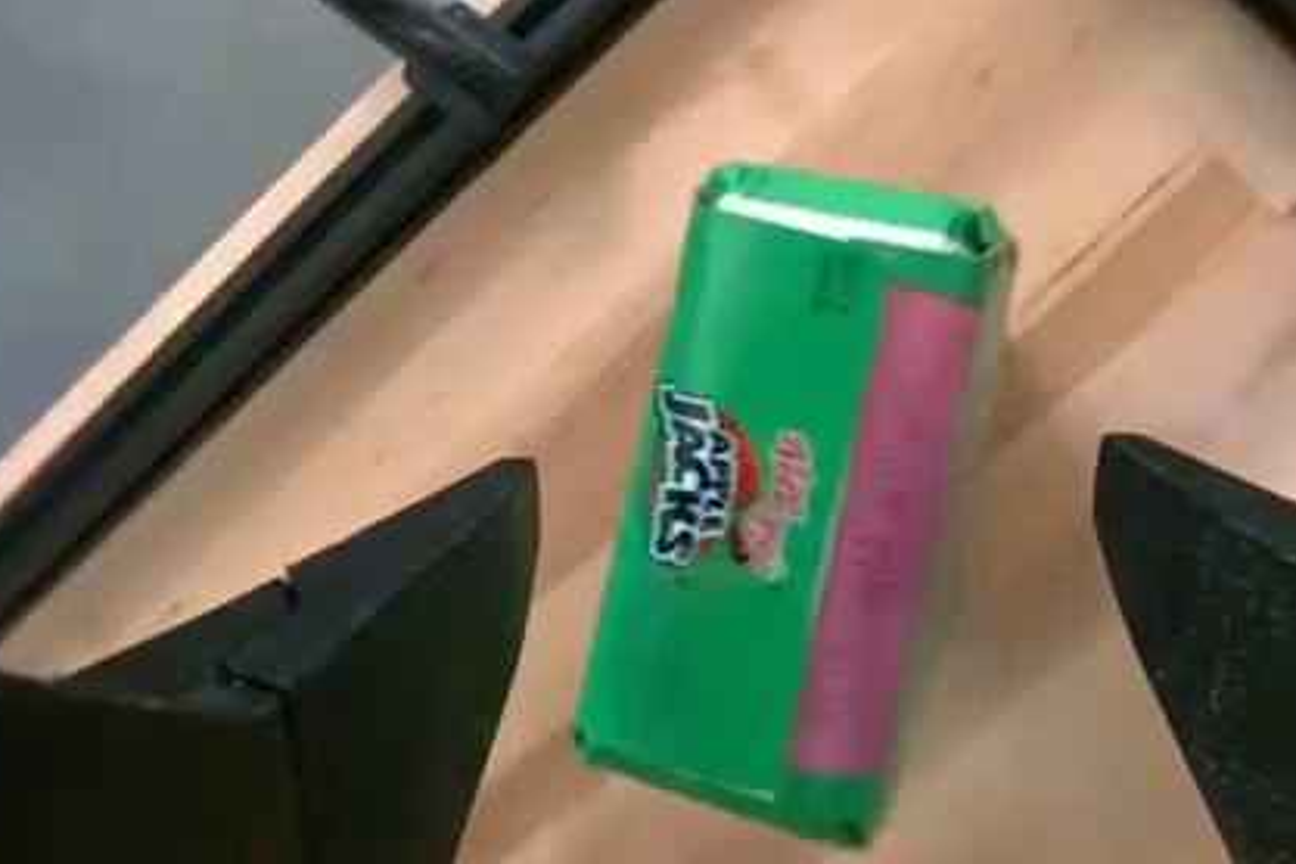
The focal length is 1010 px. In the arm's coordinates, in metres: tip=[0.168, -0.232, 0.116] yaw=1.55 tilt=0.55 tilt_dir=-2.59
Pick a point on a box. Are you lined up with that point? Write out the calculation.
Box: pixel (812, 508)
Where the gripper would land: (852, 465)
Offset right in the image ~ -0.005 m
Offset up in the image ~ -0.005 m
Image right, in the arm's axes = (cos(yaw), sin(yaw)) = (cos(1.55), sin(1.55)) = (0.021, 1.000)
Image up, in the arm's axes = (-sin(yaw), cos(yaw)) = (-1.000, 0.021)
Move = offset right * image right + offset up * image up = -0.005 * (0.021, 1.000) + (-0.005) * (-1.000, 0.021) = (0.005, -0.005) m
New position = tip + move = (0.168, -0.232) + (0.005, -0.005) = (0.173, -0.237) m
Distance to move = sqrt(0.005**2 + (-0.005)**2) = 0.007 m
Lined up (within 0.02 m)? 0.007 < 0.02, so yes
